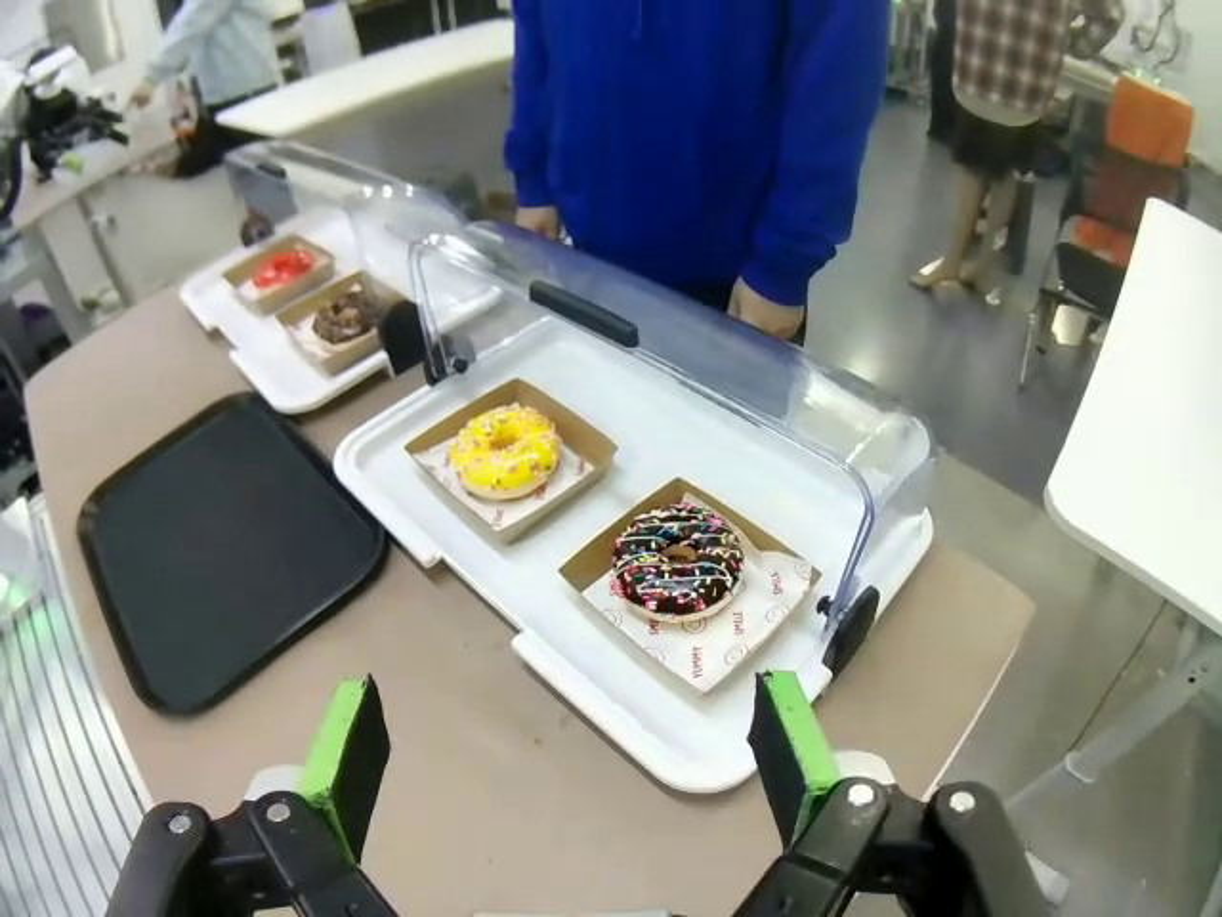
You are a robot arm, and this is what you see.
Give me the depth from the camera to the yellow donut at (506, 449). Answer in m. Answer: Approximately 0.571 m
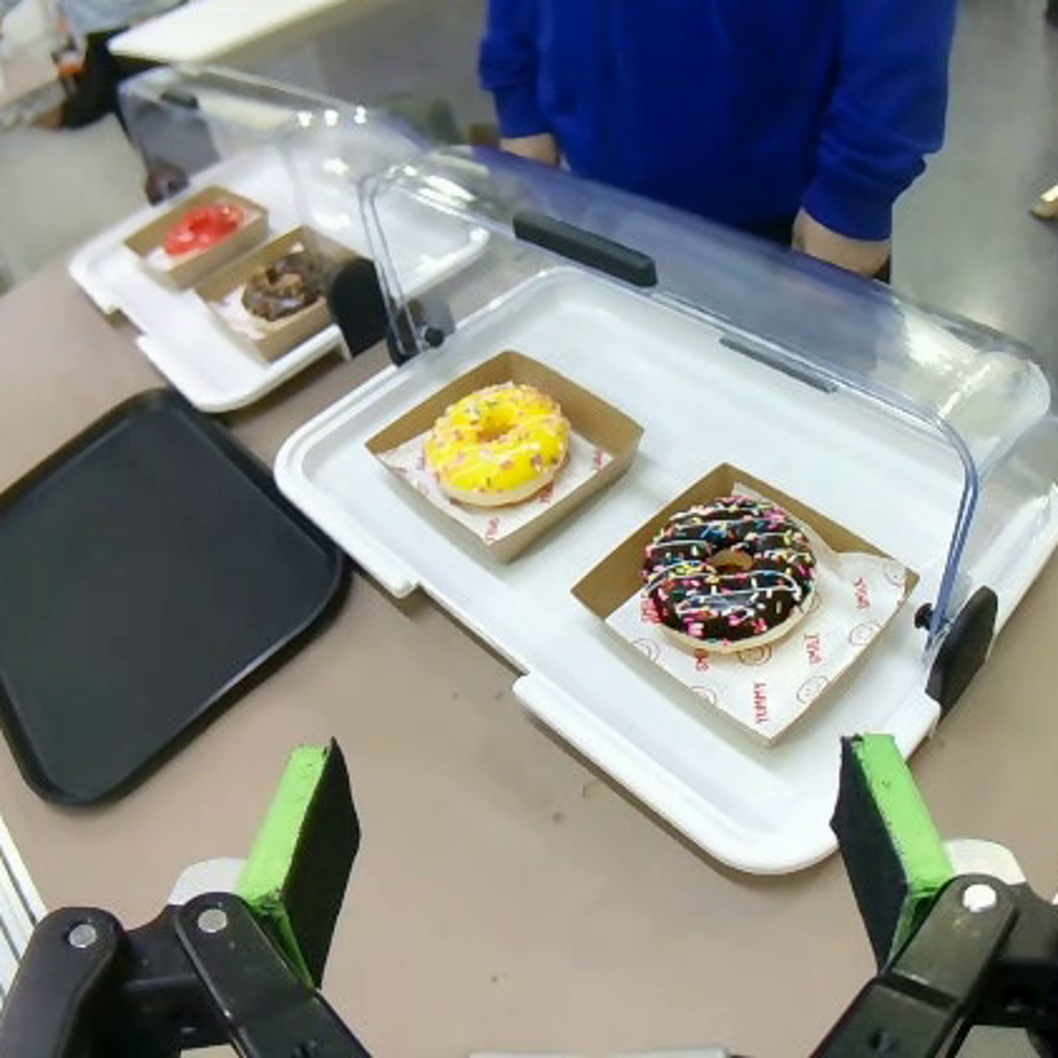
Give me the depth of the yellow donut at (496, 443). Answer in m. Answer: Approximately 0.572 m
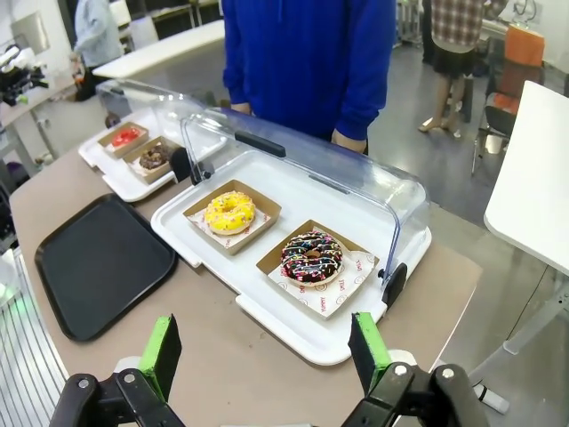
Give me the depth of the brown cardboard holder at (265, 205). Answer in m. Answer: Approximately 0.593 m
